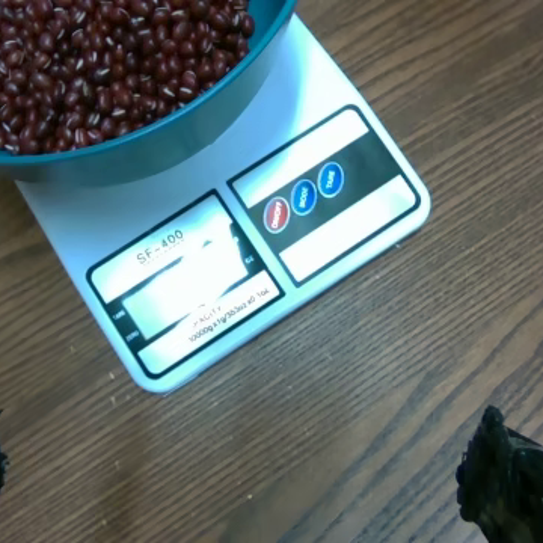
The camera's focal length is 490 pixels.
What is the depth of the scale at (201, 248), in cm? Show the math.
Physical size ~ 15.2 cm
Edges: (81, 296), (373, 114)
Size in the image = sqrt((373 - 81)**2 + (296 - 114)**2) = 344 px
Depth = focal length * physical size / size in the image = 490 * 15.2 / 344 = 21.7 cm
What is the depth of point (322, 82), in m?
0.22
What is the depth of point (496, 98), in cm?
23.8
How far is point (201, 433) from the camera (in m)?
0.21
